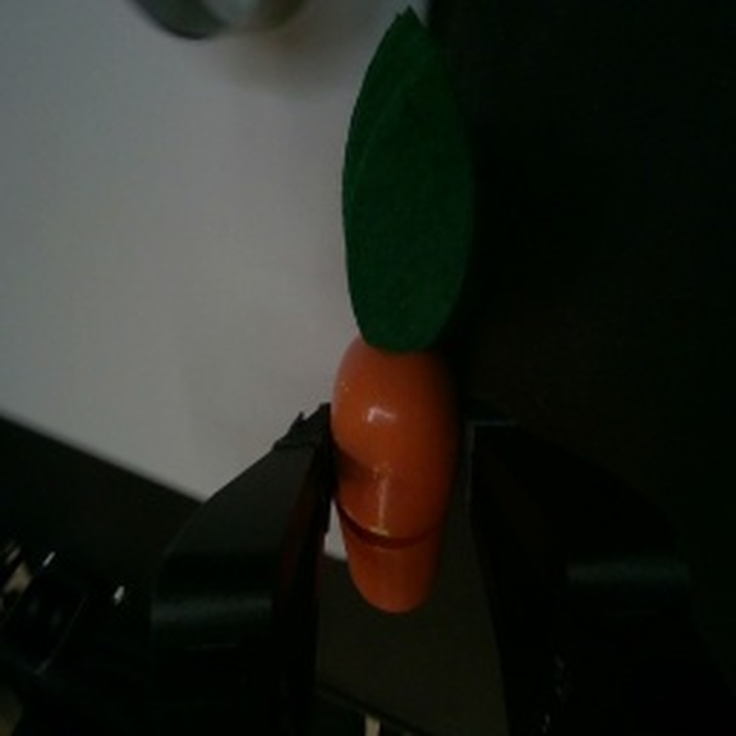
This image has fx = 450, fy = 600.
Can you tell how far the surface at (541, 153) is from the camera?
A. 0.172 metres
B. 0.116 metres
B

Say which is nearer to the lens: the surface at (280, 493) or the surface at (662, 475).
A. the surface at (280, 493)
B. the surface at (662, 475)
A

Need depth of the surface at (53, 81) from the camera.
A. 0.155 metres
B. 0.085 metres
A

